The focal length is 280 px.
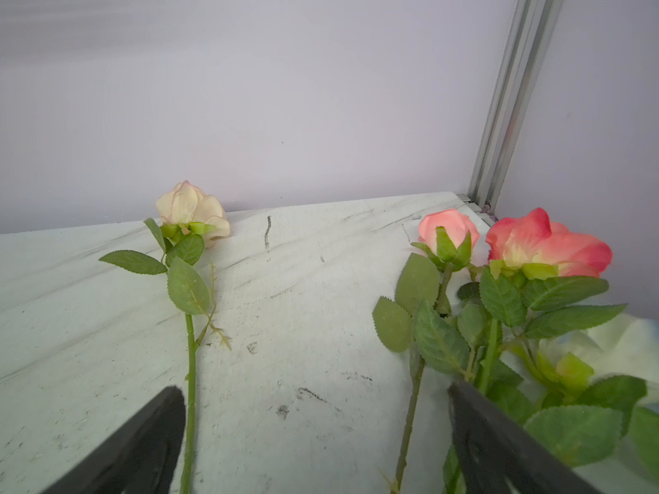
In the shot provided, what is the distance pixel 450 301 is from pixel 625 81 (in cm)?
24.2

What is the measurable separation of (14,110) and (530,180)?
2.142 ft

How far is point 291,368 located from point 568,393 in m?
0.174

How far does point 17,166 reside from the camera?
1.124 ft

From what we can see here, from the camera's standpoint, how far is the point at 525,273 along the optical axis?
0.749 feet

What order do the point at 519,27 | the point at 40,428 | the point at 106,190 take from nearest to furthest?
the point at 40,428 → the point at 519,27 → the point at 106,190

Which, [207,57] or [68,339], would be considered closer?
[68,339]

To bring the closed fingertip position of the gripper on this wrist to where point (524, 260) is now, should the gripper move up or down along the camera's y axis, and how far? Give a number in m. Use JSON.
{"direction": "up", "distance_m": 0.038}

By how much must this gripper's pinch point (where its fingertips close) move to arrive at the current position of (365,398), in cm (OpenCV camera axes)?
(3.1, 5.0, 10.1)

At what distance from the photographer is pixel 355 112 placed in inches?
14.58

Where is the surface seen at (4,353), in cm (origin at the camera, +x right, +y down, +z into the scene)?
(-27.2, 8.4, 21.6)

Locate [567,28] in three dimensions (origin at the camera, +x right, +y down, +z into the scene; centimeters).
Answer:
(25.3, -21.9, 30.7)

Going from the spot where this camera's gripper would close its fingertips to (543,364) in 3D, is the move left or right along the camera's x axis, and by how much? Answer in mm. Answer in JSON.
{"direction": "right", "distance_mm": 143}

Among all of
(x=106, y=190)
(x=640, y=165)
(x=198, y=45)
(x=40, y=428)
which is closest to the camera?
(x=40, y=428)

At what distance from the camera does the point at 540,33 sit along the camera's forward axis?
0.327 m

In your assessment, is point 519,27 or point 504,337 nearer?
point 504,337

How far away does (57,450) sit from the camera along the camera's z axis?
166mm

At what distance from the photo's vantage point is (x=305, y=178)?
16.05 inches

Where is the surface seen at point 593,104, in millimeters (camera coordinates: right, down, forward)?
(263, -133, 292)

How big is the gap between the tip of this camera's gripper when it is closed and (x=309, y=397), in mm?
112

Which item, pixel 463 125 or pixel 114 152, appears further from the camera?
pixel 463 125

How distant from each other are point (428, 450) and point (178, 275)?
0.688 feet

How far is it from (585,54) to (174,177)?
0.495 meters

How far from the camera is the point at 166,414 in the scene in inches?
3.26

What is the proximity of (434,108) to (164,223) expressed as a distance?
365mm

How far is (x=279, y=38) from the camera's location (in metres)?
0.314

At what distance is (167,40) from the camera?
0.981 ft
